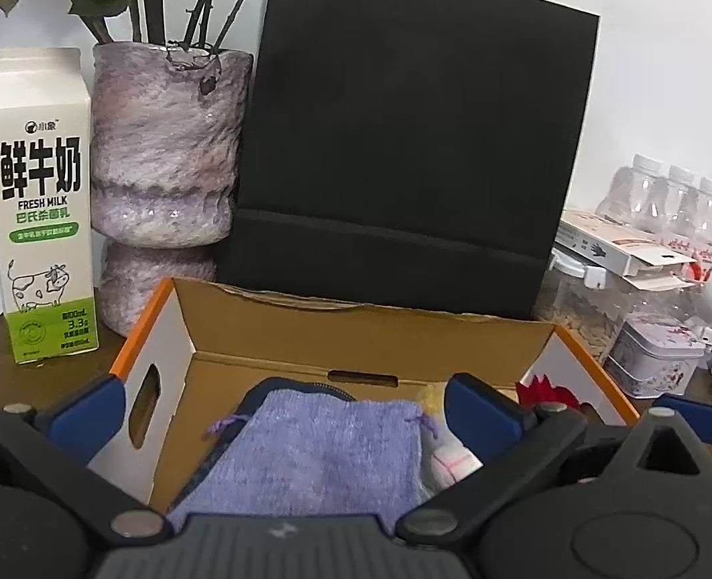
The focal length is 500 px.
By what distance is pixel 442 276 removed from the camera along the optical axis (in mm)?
382

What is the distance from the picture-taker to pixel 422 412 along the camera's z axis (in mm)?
268

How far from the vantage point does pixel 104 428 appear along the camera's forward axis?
11.6 cm

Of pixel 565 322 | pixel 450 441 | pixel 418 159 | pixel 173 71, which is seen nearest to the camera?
pixel 450 441

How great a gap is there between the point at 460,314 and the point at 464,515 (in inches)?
12.83

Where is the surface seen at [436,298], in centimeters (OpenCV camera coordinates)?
(6.3, 0.7, 38.9)

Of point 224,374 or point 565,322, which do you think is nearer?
point 224,374

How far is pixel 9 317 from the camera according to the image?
29.3cm

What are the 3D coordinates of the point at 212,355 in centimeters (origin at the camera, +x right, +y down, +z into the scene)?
(-11.0, 5.3, 37.7)

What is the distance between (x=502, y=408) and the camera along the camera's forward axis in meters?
0.111

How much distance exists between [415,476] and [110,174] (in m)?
0.271

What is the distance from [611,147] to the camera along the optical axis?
18.73 inches

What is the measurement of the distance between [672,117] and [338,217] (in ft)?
1.369

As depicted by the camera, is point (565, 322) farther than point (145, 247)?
Yes

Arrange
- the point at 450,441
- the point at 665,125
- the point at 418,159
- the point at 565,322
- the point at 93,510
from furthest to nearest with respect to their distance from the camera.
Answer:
the point at 665,125 > the point at 565,322 > the point at 418,159 > the point at 450,441 > the point at 93,510

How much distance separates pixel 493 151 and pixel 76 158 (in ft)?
0.958

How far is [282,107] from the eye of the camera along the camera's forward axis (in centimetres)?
32.5

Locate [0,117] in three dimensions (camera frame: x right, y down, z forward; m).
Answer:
(-0.217, -0.105, 0.238)

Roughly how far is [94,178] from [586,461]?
34.4 cm

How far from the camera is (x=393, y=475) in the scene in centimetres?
21.4

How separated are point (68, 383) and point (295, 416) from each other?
18.2cm

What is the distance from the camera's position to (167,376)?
310 millimetres
